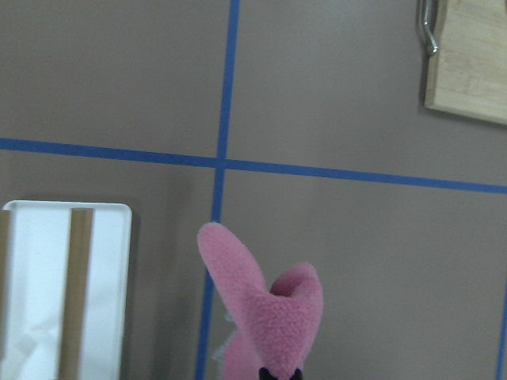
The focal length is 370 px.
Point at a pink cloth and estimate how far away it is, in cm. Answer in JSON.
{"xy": [277, 321], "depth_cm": 14.5}
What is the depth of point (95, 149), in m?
0.344
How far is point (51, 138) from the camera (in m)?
0.334
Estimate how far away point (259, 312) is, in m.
0.146
